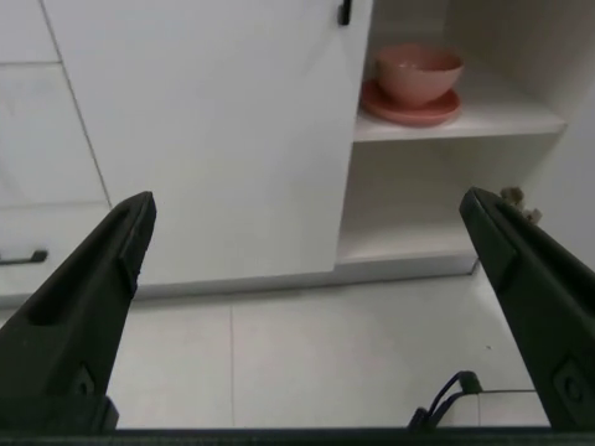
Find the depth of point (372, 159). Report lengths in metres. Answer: roughly 1.027 metres
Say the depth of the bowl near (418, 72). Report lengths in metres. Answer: roughly 0.639 metres
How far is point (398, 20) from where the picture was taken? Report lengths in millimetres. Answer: roughly 1038 millimetres
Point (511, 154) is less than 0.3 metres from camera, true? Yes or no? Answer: no
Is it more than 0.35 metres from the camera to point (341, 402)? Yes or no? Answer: yes
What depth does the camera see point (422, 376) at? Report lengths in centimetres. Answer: roughly 77.5 centimetres
